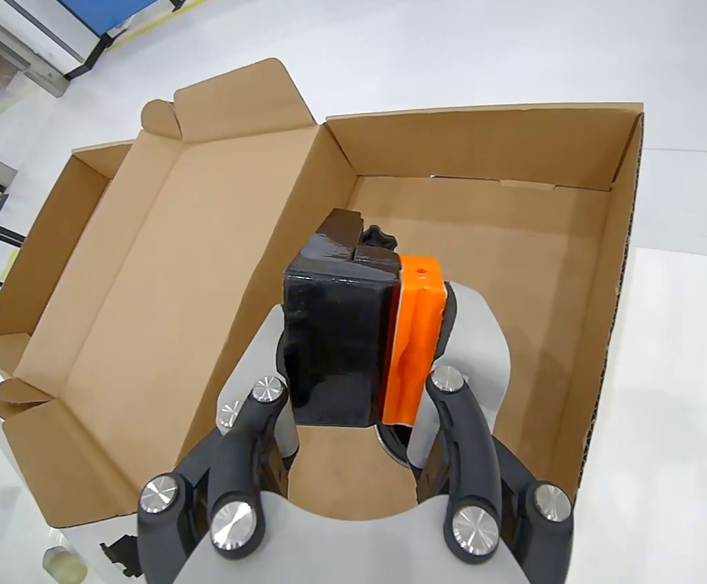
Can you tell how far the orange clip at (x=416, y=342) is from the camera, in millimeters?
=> approximately 100 mm
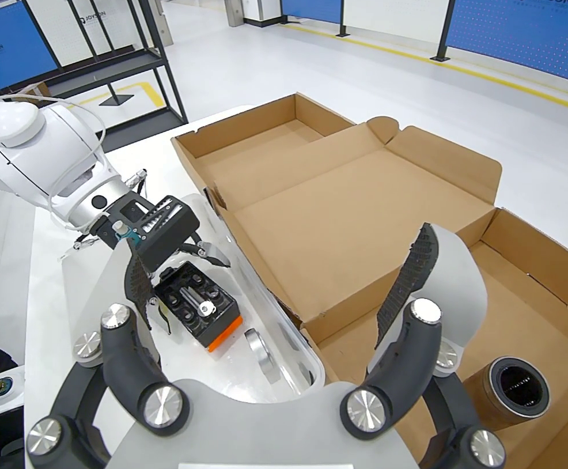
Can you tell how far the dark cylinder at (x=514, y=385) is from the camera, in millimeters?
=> approximately 244 mm
